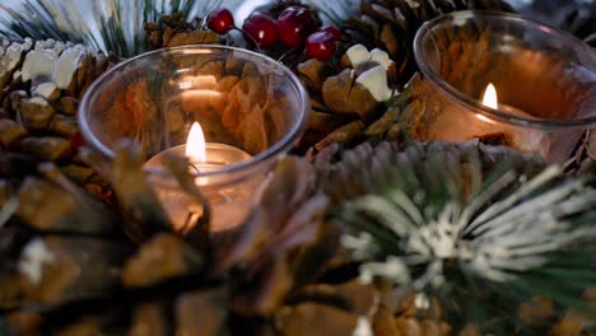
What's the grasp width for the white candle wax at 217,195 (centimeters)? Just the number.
3.1
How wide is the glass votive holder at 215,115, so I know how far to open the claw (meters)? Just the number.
0.079
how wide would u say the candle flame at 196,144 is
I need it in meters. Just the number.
0.006
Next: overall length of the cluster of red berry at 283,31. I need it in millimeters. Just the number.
56
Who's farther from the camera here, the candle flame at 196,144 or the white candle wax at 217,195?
candle flame
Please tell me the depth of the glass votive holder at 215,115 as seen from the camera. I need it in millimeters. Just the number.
370
